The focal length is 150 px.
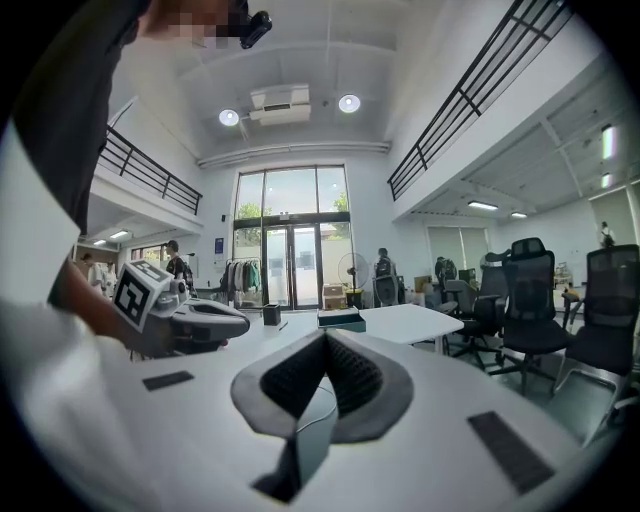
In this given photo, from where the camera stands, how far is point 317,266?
14.324 ft

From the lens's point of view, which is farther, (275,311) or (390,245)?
(390,245)

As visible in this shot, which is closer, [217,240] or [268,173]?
[217,240]

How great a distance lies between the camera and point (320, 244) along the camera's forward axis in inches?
175.00

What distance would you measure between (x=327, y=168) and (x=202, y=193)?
14.600 ft

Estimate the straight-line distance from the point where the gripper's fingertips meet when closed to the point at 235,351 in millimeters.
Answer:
693

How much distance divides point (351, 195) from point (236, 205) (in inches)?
148.00

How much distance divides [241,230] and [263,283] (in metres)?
1.833

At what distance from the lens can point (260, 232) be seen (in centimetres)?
438.2

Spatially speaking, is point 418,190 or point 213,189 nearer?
point 418,190

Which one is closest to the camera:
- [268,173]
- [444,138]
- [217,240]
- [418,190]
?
[444,138]

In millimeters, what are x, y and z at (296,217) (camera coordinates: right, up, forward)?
(-898, 1114, 4468)

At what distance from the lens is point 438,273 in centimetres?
355.4

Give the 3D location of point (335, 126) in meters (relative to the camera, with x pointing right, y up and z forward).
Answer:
(0.337, 4.538, 4.412)

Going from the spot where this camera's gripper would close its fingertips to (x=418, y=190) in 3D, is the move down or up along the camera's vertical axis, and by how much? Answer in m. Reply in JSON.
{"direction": "up", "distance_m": 1.490}

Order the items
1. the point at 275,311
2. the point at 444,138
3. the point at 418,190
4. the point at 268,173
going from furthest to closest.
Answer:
the point at 268,173
the point at 418,190
the point at 444,138
the point at 275,311

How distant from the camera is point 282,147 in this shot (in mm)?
4088

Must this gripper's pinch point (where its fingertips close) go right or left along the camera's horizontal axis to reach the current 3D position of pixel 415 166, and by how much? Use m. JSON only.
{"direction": "right", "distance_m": 2.203}

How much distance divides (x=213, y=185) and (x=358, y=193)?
4898mm

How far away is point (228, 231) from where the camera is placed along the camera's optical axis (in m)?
4.076

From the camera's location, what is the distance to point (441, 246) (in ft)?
14.400

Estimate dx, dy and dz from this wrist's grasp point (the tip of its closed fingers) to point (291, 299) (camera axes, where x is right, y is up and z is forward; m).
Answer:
(-0.998, -1.277, 4.122)

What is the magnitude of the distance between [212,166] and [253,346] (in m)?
6.131

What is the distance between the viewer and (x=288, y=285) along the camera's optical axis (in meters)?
4.281

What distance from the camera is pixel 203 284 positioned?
12.453 ft

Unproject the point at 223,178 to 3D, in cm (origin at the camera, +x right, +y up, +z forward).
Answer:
(-351.2, 259.1, 426.4)

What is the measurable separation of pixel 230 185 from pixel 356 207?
418.1cm
